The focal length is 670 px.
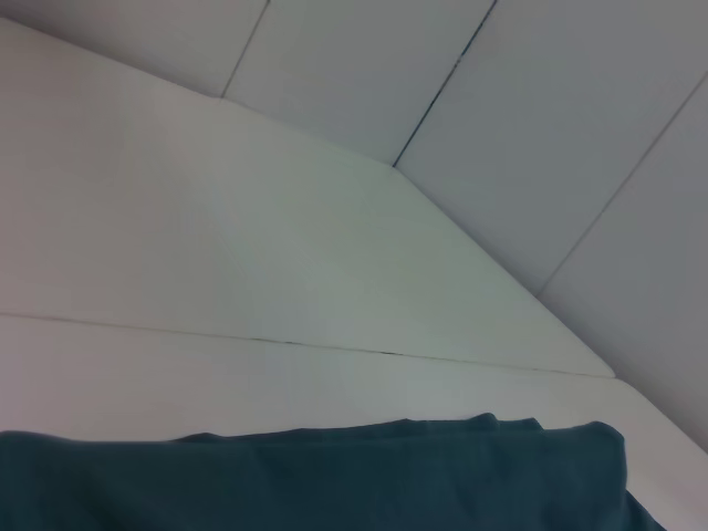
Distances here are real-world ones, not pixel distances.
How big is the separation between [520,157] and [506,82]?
13.3 centimetres

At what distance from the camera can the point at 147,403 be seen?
14.48 inches

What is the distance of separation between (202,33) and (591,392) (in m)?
0.684

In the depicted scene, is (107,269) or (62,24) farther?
(62,24)

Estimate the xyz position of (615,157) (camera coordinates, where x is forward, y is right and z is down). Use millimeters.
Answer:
(978, 386, -162)

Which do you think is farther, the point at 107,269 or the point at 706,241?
the point at 706,241

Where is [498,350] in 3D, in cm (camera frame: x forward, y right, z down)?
(73.6, 16.5, 8.7)

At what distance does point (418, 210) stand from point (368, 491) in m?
0.735

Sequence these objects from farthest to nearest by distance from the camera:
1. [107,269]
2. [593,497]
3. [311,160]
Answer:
[311,160], [593,497], [107,269]

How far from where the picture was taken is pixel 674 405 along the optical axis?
34.95 inches

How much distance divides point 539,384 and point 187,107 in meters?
0.553

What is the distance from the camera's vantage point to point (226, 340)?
0.462 meters

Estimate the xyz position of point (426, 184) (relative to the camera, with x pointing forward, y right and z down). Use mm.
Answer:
(1221, 144, -156)

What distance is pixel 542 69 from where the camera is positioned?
1.072 m

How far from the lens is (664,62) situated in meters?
0.937

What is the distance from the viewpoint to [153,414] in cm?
36.4

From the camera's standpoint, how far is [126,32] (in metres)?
0.883

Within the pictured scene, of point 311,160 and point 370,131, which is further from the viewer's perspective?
point 370,131

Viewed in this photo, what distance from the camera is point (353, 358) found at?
537 millimetres

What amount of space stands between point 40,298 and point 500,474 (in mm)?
336

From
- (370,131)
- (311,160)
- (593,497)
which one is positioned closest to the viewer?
(593,497)

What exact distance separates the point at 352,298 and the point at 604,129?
56.2 cm

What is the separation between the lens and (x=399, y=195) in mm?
1104
